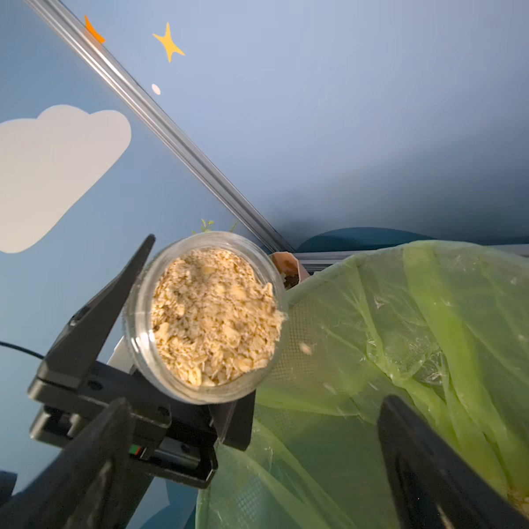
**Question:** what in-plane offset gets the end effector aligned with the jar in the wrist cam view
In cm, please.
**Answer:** Move the gripper 4.5 centimetres to the left and 0.3 centimetres up.

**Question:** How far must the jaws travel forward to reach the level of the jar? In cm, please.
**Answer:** About 3.1 centimetres, forward only.

